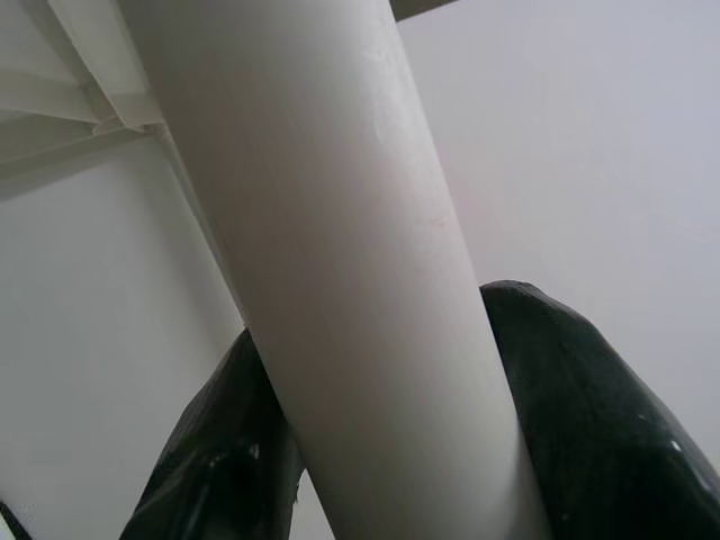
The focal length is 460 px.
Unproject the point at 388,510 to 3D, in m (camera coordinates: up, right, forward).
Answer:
(-0.033, 0.004, 0.061)

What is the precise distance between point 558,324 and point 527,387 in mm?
10

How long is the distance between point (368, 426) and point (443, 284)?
2.1cm

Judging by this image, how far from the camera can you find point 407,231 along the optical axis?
58 mm

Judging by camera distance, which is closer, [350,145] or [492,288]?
[350,145]

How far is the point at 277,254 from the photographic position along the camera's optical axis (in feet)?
0.19

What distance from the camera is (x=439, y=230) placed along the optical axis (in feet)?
0.20

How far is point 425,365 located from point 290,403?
19 millimetres

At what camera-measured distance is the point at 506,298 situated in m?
0.07

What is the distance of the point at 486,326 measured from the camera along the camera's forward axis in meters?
0.07

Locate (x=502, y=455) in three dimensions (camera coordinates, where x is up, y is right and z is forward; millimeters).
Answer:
(-26, 20, 62)

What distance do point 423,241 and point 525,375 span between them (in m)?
0.03

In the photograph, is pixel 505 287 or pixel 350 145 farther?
pixel 505 287

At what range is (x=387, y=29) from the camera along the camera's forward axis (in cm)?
6.0

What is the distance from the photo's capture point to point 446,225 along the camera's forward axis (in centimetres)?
6.3

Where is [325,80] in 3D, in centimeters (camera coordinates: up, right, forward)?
(2.2, -0.4, 5.6)

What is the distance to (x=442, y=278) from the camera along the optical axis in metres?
0.06

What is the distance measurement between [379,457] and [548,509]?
2.4cm

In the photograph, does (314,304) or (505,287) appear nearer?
(314,304)

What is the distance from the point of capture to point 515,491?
6.1 cm
